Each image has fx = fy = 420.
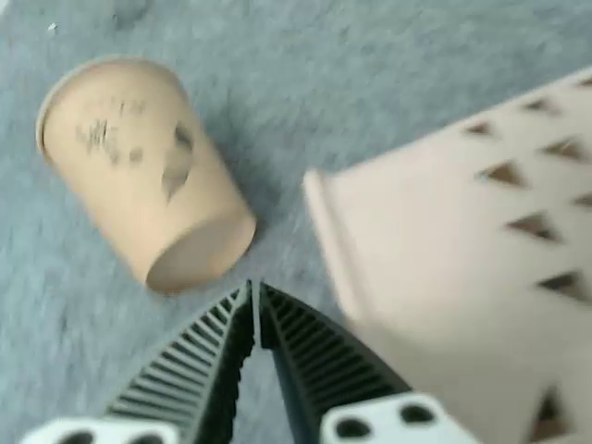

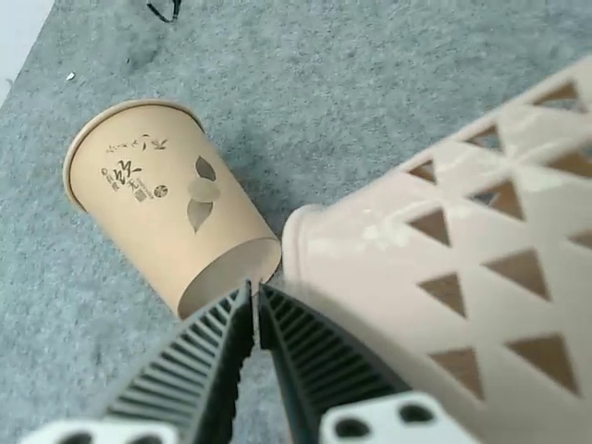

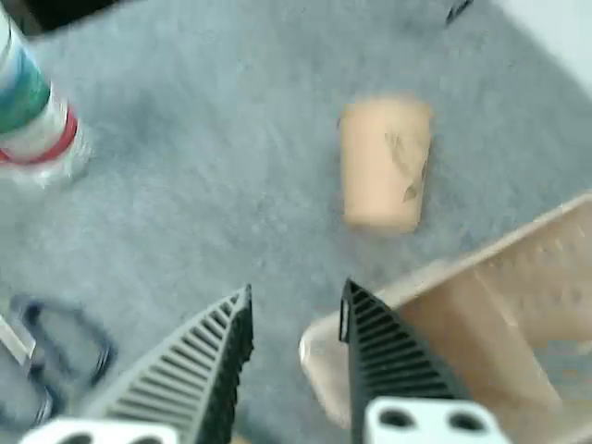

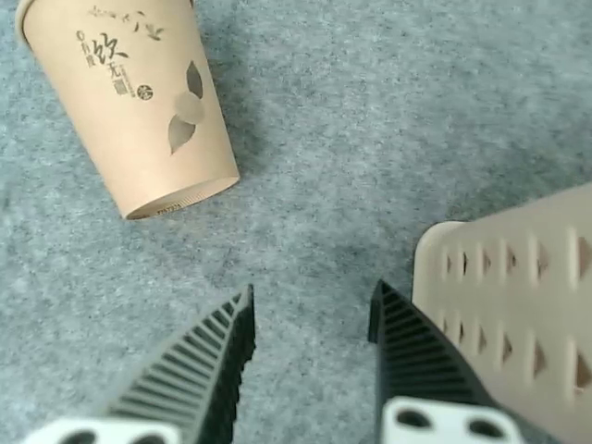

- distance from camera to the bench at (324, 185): 0.217 metres
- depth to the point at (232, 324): 0.107 metres
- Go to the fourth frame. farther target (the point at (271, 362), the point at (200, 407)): The point at (271, 362)
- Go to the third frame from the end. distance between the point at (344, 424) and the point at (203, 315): 0.050 metres
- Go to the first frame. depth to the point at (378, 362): 0.088 metres
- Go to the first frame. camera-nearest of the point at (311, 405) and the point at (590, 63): The point at (311, 405)
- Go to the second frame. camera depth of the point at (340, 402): 0.080 metres
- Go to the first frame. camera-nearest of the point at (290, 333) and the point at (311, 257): The point at (290, 333)
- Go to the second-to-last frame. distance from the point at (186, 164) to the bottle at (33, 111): 0.102 metres
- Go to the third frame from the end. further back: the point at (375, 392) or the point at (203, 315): The point at (203, 315)
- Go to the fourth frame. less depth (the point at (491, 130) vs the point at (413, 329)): The point at (413, 329)
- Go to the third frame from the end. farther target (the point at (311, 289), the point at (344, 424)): The point at (311, 289)
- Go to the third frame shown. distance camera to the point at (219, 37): 0.327 metres
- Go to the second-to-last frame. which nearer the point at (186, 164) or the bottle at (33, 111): The bottle at (33, 111)
